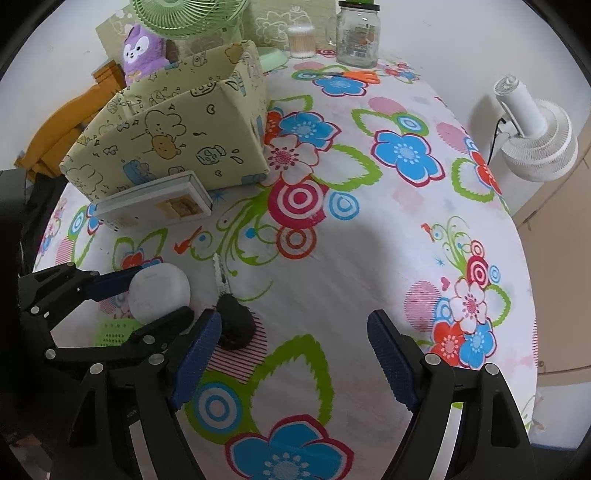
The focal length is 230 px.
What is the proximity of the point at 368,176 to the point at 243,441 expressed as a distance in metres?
0.233

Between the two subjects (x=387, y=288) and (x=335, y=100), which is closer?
(x=387, y=288)

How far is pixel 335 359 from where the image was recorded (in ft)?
0.435

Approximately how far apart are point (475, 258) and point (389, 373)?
138mm

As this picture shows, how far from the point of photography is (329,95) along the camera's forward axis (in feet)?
0.832

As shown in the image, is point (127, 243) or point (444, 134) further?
point (444, 134)

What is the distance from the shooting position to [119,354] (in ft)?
0.266

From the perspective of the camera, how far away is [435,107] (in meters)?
0.240

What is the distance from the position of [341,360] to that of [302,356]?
2.5 centimetres

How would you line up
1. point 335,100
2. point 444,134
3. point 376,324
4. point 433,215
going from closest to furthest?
1. point 376,324
2. point 433,215
3. point 444,134
4. point 335,100

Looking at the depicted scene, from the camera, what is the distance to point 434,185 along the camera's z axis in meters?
0.180

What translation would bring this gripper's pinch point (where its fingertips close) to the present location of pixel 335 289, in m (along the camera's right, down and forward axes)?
(0.027, -0.012, 0.022)

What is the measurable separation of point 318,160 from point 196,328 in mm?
175

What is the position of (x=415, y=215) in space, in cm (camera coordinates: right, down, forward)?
(10.1, -3.1, 16.8)

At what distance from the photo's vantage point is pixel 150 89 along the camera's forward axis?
18.8 cm

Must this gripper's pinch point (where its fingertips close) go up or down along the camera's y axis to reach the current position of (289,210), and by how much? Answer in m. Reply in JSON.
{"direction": "up", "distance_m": 0.071}

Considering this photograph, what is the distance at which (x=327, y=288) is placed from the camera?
5.98 inches

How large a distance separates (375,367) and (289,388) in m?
0.057

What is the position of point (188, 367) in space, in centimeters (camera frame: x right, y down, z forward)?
(-4.0, 4.4, 7.2)

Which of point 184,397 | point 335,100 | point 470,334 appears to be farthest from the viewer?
point 335,100

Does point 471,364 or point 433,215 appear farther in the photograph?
point 433,215

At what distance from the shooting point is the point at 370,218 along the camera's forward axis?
170mm

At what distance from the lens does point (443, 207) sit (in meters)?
0.169

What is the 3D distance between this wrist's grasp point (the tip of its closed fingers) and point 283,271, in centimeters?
3.9

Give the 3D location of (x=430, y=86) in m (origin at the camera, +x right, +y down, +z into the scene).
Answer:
(0.247, -0.302, 0.273)

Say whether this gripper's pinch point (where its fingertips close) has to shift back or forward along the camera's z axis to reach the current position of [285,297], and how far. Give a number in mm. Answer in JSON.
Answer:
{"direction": "forward", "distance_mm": 23}

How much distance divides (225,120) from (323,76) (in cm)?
27.3
